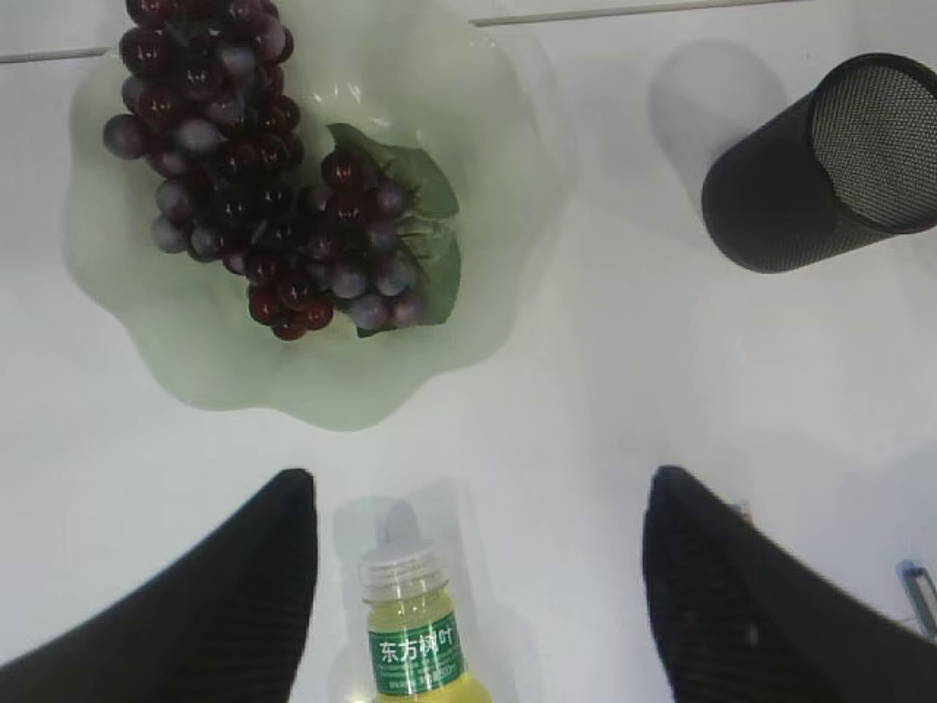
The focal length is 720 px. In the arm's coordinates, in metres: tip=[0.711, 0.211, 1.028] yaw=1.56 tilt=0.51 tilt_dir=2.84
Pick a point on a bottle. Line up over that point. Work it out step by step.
Bottle: at (417, 658)
Spot straight below the gripper: (394, 447)
Offset right in the picture ≈ 0.009 m
Offset up in the picture ≈ -0.088 m
Picture right, in the arm's axes = (cos(yaw), sin(yaw)) = (cos(1.56), sin(1.56)) = (0.011, 1.000)
Picture up, in the arm's axes = (-sin(yaw), cos(yaw)) = (-1.000, 0.011)
Move = offset right × picture right + offset up × picture up = 0.009 × (0.011, 1.000) + (-0.088) × (-1.000, 0.011) = (0.088, 0.008) m
Target = tip + move = (0.711, 0.211) + (0.088, 0.008) = (0.799, 0.219) m
Distance to move = √(0.088² + 0.008²) = 0.088 m
Lined up to begin with (within 0.02 m)? 0.088 ≥ 0.02, so no
